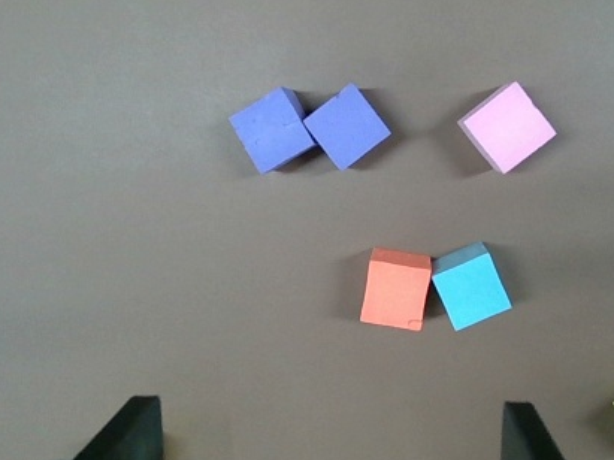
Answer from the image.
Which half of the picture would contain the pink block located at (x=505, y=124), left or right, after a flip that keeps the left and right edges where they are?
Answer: Right
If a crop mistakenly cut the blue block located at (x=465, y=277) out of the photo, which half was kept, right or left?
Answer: Left
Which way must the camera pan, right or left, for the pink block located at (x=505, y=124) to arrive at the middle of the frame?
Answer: Right
